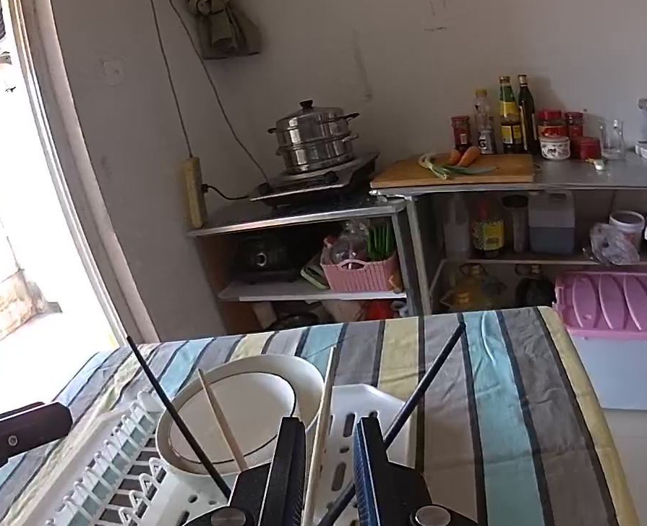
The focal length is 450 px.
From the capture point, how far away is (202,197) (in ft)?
4.835

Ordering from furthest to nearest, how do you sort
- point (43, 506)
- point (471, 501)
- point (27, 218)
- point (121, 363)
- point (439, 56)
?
point (27, 218)
point (439, 56)
point (121, 363)
point (43, 506)
point (471, 501)

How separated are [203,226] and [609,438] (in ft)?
4.437

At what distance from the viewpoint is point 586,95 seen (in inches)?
47.93

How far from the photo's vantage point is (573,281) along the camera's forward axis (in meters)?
1.295

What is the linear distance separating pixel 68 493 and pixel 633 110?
1.705 m

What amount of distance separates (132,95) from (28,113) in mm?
343

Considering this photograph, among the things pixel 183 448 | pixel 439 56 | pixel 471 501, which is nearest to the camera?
pixel 471 501

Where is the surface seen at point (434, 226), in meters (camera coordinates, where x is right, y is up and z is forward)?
(0.350, 0.122, 1.388)

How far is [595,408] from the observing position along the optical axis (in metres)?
0.349

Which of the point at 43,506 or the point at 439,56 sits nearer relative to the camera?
the point at 43,506

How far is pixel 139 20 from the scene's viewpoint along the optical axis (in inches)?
49.22

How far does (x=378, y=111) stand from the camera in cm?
154.9

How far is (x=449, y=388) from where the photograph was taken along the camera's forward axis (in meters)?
0.438

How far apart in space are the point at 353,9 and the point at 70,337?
2.631 meters

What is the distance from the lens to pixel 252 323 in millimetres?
1752

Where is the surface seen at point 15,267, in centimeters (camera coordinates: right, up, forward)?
(-267.4, 5.0, 321.2)

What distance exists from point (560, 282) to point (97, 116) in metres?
1.527

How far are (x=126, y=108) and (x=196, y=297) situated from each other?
68.7 centimetres

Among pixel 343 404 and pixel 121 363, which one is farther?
pixel 121 363

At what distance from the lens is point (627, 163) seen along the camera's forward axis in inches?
41.52

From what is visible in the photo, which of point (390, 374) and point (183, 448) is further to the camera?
point (390, 374)

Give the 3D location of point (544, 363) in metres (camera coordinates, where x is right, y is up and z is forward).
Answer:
(0.240, -0.103, 0.430)
